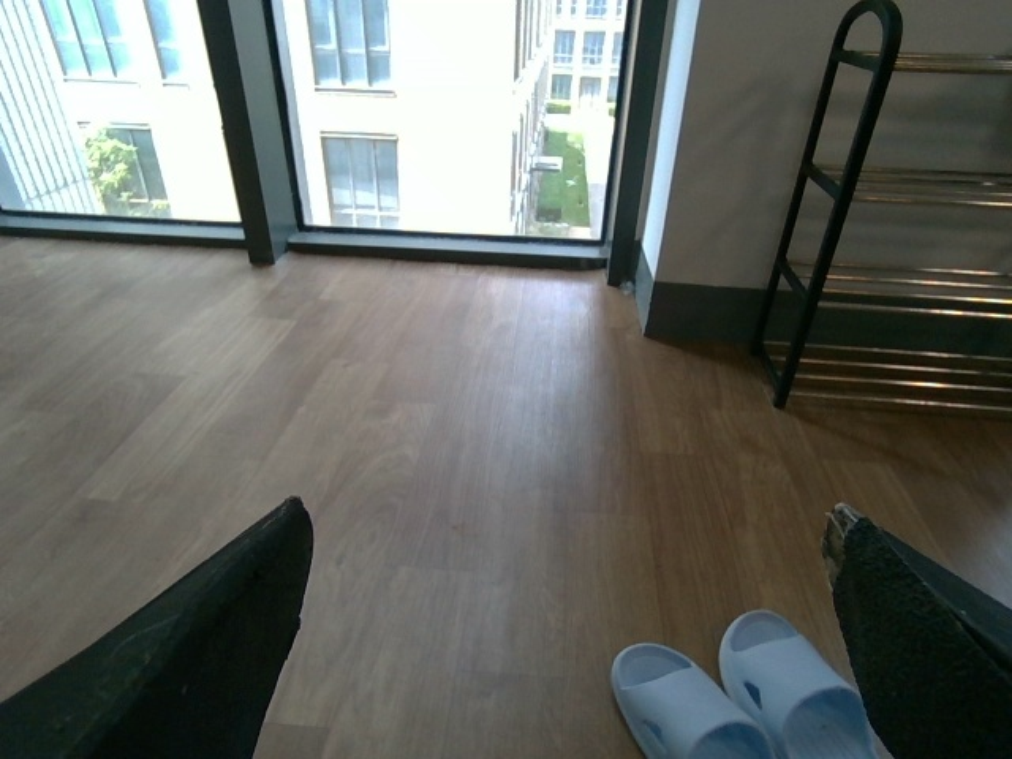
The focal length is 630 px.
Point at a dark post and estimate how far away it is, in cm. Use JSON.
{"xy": [237, 127], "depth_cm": 145.7}
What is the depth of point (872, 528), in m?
0.09
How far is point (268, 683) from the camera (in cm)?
8.7
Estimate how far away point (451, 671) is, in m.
0.62
